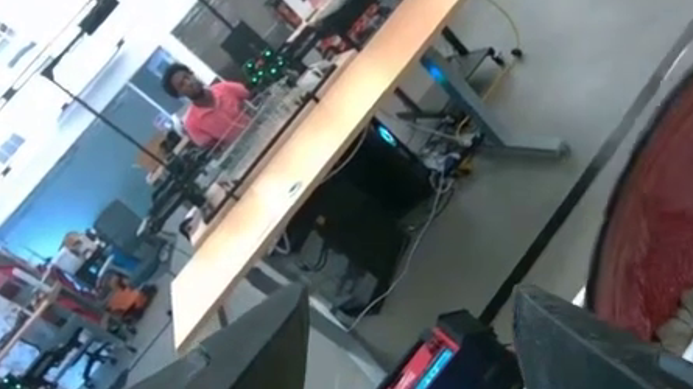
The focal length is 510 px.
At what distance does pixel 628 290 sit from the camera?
196mm

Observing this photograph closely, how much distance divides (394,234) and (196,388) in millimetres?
2526

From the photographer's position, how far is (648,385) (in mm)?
61

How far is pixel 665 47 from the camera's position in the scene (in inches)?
82.41

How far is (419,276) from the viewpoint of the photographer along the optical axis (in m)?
2.36

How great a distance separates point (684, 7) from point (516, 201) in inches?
44.51

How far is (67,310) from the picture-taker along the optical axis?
15.819 feet

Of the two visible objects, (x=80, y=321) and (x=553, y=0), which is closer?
(x=553, y=0)

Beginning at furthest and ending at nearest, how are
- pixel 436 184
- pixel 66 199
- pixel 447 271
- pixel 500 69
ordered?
1. pixel 66 199
2. pixel 500 69
3. pixel 436 184
4. pixel 447 271

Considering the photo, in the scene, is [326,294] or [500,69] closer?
[326,294]

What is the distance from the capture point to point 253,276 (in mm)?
2038

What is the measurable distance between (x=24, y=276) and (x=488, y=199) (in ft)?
13.91

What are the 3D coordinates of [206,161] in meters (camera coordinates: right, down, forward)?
(-0.765, -0.180, 2.805)

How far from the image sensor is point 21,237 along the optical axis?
4.46 metres

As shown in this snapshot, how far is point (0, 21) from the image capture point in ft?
12.35

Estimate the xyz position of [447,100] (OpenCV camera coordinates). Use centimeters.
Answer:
(61.4, -56.7, 305.6)

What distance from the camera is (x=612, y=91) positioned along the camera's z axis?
7.128 feet

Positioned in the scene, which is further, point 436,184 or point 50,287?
point 50,287

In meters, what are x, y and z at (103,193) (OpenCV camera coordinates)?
(-2.111, -0.002, 4.461)

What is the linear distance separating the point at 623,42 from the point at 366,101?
136.0 centimetres

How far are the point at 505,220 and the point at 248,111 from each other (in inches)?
62.59

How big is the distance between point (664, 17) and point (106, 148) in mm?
4063

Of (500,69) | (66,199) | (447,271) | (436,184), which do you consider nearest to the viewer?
(447,271)
